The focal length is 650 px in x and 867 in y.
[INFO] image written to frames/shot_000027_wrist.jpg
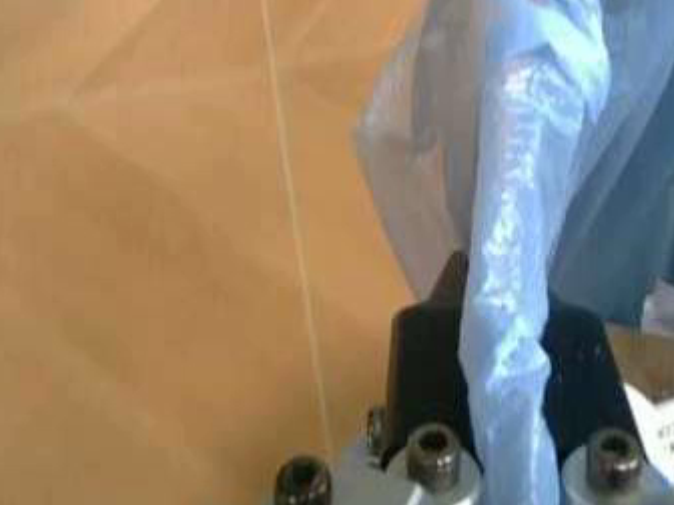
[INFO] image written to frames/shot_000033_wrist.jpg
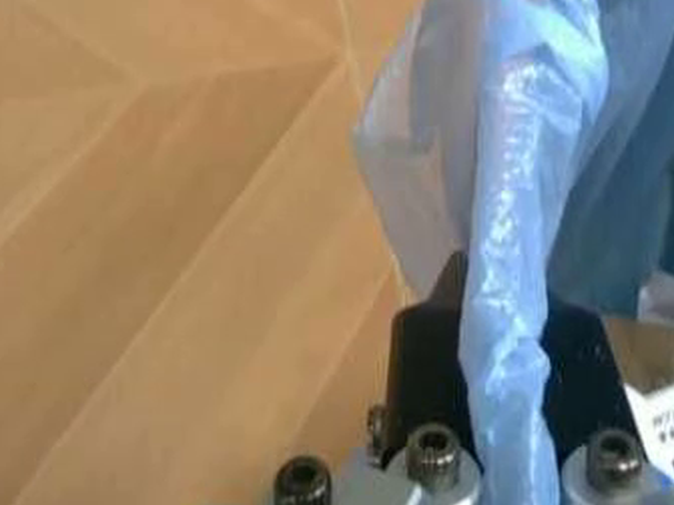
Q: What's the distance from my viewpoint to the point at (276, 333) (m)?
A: 0.539 meters
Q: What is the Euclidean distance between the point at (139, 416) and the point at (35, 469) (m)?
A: 0.074 meters
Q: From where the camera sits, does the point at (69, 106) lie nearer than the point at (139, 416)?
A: No
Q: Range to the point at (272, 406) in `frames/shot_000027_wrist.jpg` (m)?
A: 0.527 meters
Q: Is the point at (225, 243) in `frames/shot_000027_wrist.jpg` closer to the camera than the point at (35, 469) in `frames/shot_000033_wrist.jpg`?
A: No
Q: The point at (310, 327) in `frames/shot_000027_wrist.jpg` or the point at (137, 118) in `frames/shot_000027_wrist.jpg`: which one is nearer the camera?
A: The point at (310, 327) in `frames/shot_000027_wrist.jpg`
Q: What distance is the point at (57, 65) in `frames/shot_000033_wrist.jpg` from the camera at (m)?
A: 0.673 meters
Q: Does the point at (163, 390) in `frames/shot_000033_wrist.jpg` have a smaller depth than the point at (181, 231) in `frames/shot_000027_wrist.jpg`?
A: Yes
